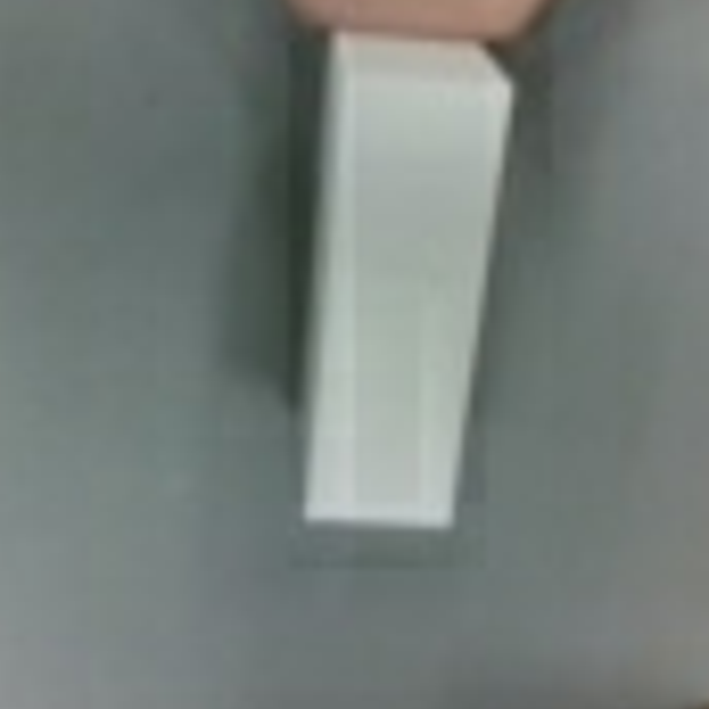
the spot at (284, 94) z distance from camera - 18 centimetres
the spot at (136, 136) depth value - 18 centimetres
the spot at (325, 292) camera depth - 15 centimetres
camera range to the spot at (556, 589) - 22 centimetres
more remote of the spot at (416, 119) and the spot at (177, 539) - the spot at (177, 539)
